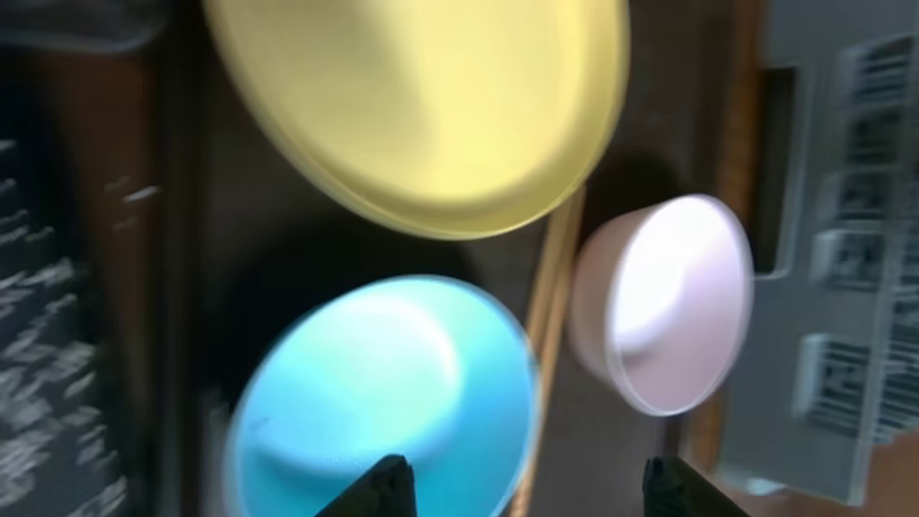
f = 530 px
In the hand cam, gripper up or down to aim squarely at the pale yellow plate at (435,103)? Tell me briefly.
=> Up, in the camera frame.
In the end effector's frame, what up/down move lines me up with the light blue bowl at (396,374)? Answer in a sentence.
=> The gripper should go 6.5 cm down.
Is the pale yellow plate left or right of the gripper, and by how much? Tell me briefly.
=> Something like 3.9 cm left.
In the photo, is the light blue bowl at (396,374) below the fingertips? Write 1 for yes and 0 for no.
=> 0.
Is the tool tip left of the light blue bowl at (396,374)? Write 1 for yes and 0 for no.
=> 0
